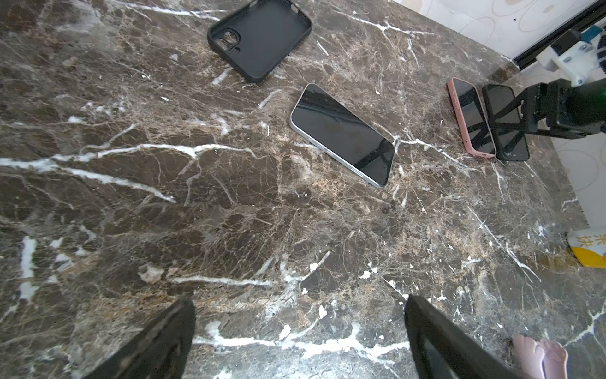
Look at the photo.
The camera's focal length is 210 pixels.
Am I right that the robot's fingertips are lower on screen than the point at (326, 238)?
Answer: Yes
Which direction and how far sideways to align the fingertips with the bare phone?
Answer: Right by 2.2 inches
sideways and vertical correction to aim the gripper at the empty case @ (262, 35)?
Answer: Left by 1.8 inches, then up by 5.2 inches
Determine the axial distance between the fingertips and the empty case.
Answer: 10.5 inches
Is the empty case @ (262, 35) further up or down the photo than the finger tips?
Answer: Up
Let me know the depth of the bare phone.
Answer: 10.5 inches
